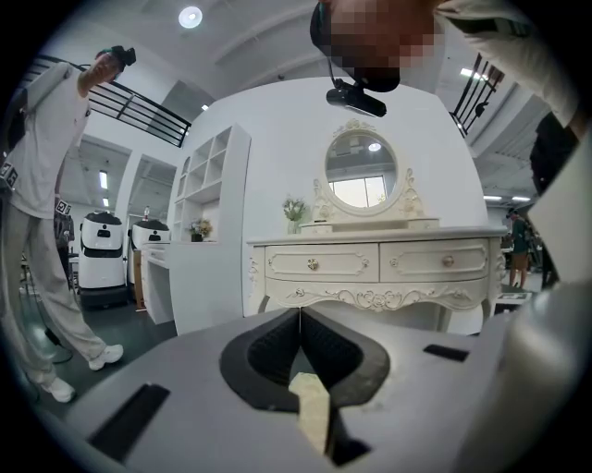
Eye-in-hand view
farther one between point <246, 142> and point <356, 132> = Point <246, 142>.
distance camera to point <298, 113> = 1041 mm.
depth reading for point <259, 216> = 1095 mm.
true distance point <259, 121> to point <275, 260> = 1615 mm.
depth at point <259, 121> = 1253 mm.
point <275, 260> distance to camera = 488 mm.
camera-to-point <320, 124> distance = 932 mm.
